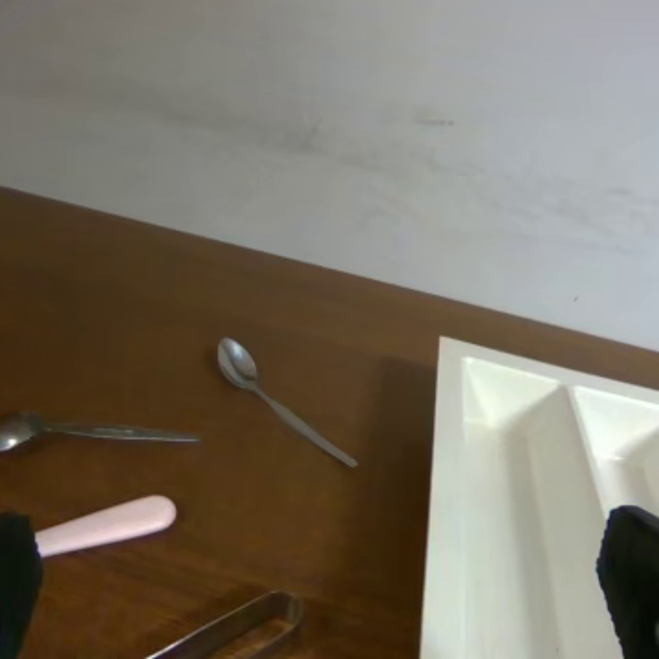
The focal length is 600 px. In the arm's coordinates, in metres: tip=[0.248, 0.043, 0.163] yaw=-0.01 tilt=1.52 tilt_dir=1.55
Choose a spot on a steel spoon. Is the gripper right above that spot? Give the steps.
Steel spoon: at (238, 367)
Going straight down, the gripper lands: below the image
Offset right in the image ~ -0.033 m
Offset up in the image ~ 0.305 m
Image right, in the arm's axes = (cos(yaw), sin(yaw)) = (cos(-0.01), sin(-0.01)) = (1.000, -0.010)
Image up, in the arm's axes = (-sin(yaw), cos(yaw)) = (0.010, 1.000)
Move = offset right * image right + offset up * image up = -0.033 * (1.000, -0.010) + 0.305 * (0.010, 1.000) = (-0.030, 0.305) m
Target = tip + move = (0.248, 0.043) + (-0.030, 0.305) = (0.218, 0.348) m
Length of the move = sqrt((-0.030)**2 + 0.305**2) = 0.306 m
Lined up (within 0.02 m)? 0.306 >= 0.02, so no
